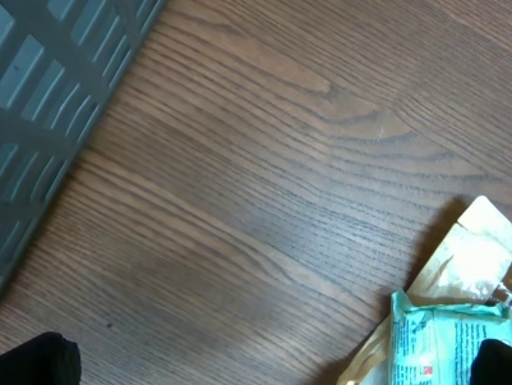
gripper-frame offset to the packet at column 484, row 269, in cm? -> right: 14 cm / down: 8 cm / forward: 15 cm
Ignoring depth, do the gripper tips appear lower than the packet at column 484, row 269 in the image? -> yes
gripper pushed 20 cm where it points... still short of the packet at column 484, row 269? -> no
